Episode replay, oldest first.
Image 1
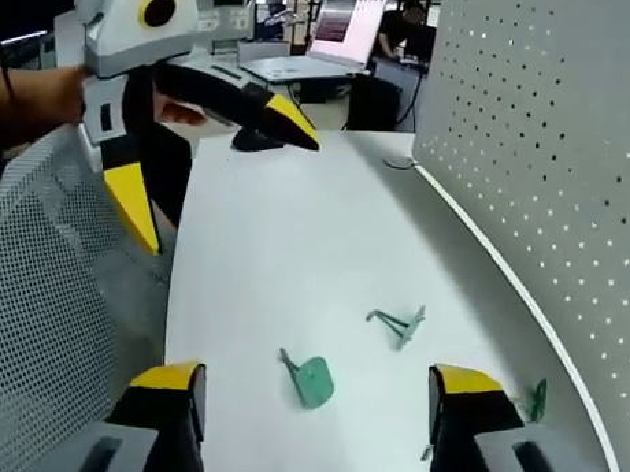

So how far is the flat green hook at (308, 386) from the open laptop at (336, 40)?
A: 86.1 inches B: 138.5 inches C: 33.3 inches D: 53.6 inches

C

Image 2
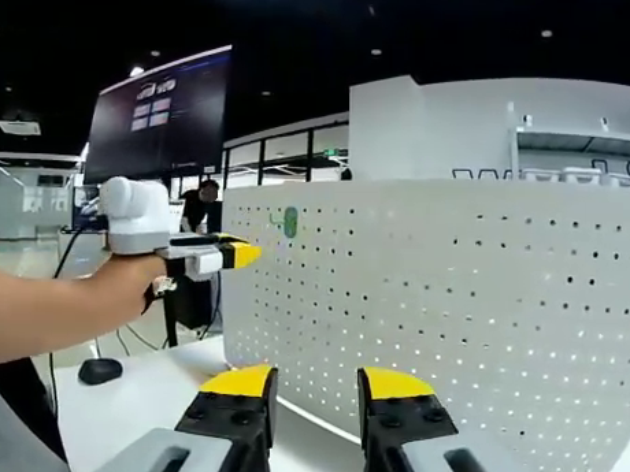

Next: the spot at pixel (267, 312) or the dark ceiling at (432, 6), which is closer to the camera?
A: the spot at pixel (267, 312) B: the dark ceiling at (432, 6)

A

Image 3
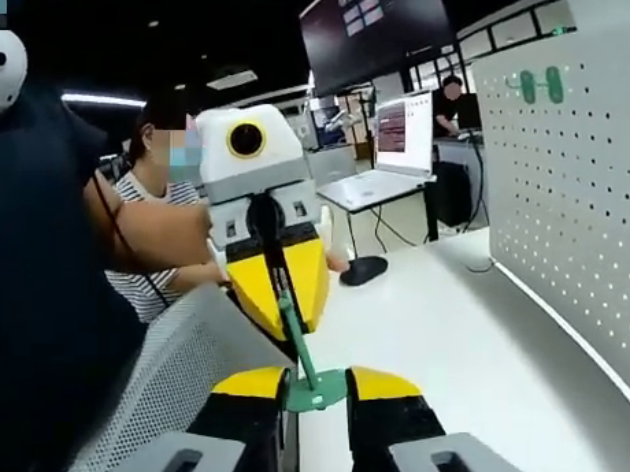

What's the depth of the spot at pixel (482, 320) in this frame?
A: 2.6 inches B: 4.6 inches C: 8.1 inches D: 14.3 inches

D

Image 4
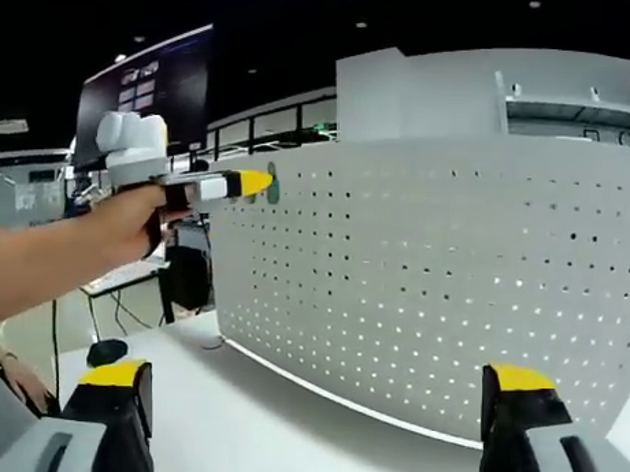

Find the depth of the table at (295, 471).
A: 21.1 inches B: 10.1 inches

B

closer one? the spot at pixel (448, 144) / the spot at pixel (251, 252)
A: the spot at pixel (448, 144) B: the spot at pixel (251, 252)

A

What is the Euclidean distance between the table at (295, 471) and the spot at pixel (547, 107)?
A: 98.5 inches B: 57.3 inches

A

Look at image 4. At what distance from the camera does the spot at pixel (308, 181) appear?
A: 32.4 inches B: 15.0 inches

B

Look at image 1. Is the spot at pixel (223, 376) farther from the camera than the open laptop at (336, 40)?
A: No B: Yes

A

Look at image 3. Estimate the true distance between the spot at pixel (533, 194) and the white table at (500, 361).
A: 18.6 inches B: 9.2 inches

B

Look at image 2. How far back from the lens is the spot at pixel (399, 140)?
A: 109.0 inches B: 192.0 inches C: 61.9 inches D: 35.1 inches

A

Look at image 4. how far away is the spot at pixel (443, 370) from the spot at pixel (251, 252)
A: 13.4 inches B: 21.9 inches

A

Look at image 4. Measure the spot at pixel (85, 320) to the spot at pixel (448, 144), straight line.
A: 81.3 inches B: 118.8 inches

B

